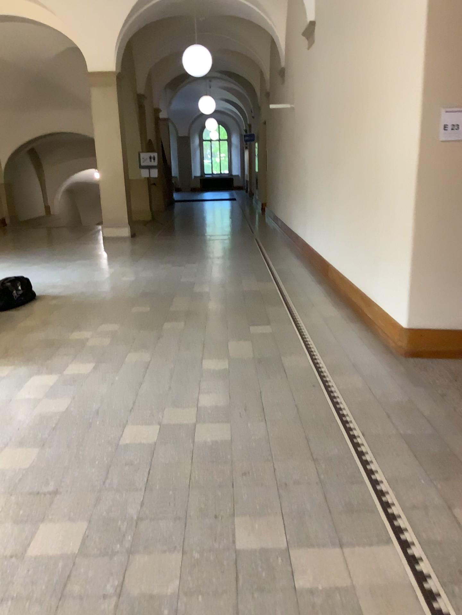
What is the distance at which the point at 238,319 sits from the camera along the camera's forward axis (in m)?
4.75

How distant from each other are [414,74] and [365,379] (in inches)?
84.5

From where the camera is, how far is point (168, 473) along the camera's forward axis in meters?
2.43

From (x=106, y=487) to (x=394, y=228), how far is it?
283 cm

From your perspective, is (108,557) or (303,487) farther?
(303,487)

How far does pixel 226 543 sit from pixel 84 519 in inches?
24.0

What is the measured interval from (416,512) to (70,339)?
10.3 ft

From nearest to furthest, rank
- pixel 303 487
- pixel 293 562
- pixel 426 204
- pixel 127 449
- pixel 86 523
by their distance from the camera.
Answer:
pixel 293 562 → pixel 86 523 → pixel 303 487 → pixel 127 449 → pixel 426 204

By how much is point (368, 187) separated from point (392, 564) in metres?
3.22

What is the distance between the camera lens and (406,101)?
365 centimetres

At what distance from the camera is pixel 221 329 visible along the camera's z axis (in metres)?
4.51

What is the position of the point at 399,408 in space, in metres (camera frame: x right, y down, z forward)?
(1.00, 0.64, 3.01)

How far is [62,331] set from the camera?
4543mm

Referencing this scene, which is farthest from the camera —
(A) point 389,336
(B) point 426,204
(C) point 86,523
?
(A) point 389,336

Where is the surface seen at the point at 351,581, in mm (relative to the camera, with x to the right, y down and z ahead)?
(421, 975, 1770)

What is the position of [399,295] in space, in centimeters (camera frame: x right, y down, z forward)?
(130, -4, 391)

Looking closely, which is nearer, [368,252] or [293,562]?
[293,562]

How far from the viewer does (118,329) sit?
15.0ft

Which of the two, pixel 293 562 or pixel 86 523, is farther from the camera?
pixel 86 523

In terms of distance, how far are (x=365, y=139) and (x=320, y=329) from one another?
167 centimetres

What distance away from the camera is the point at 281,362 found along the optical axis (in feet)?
12.3

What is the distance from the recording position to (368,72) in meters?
4.23

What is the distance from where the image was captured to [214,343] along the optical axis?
4176 millimetres
